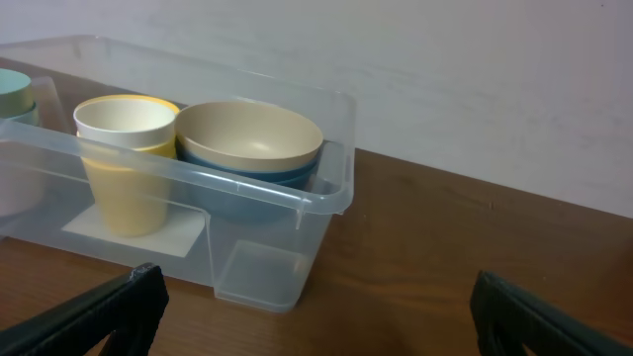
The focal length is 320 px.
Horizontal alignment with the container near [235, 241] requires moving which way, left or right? Left.
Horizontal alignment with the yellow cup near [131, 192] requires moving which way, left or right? Left.
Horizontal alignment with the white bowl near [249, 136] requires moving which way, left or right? Left.
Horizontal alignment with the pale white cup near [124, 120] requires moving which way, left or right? Left.
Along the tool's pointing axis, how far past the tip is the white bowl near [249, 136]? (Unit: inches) 12.9 inches.
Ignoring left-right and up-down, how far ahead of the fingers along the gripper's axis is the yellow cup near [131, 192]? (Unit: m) 0.126 metres.
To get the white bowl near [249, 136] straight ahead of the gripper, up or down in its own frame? Down.
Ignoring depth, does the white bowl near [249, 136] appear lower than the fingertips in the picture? No.
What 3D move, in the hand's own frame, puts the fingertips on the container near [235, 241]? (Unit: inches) 2.3 inches left / 2.7 inches down / 4.8 inches forward.
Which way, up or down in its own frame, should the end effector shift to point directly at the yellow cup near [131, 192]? Down.
